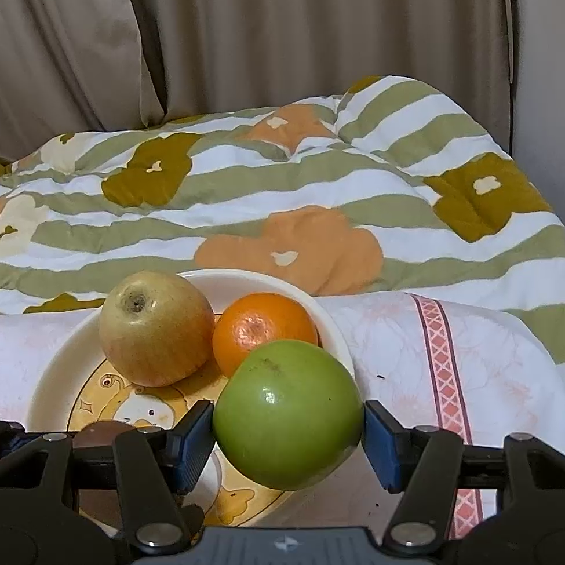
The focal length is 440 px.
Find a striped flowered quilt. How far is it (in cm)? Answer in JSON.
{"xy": [278, 194], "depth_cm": 74.1}
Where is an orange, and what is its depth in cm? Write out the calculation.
Pixel: (263, 327)
Edges: (212, 345), (307, 311)
Size in pixels = √((307 − 212)² + (345 − 311)²) = 101 px
Actual size ≈ 5.7 cm
Depth = focal length × actual size ÷ size in pixels = 440 × 5.7 ÷ 101 = 24.8 cm
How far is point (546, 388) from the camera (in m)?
0.21
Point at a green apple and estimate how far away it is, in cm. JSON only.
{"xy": [287, 414], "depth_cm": 11.8}
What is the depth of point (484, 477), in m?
0.09
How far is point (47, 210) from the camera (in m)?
0.89
